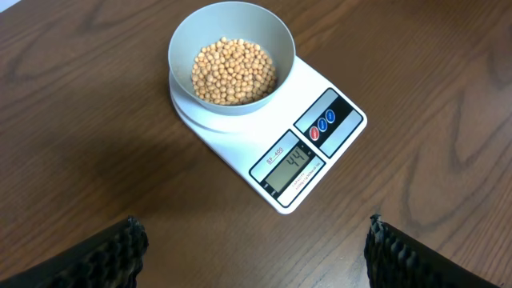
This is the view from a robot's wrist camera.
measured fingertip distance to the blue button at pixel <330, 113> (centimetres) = 23
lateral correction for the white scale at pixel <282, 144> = right
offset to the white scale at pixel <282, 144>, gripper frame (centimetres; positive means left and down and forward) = (-3, 5, 18)
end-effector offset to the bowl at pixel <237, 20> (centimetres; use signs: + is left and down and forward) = (2, -7, 24)
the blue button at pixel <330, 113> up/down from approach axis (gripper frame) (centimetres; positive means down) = 3
